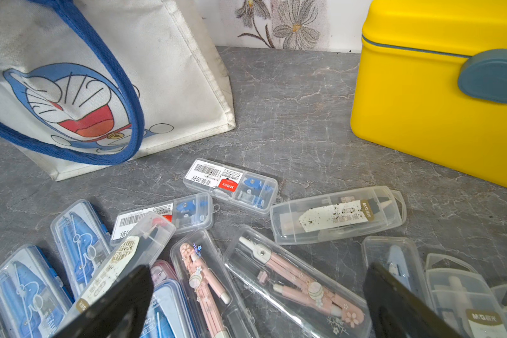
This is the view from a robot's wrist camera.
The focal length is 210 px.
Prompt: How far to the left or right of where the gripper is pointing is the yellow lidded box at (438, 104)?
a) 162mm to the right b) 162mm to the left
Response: a

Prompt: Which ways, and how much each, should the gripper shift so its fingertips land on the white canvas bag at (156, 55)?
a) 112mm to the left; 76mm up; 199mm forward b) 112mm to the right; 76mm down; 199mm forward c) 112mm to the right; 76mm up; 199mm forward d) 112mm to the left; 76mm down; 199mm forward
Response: a

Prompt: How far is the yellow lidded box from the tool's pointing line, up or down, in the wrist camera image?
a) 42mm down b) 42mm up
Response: b

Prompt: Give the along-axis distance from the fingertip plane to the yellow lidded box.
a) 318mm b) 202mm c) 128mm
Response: c

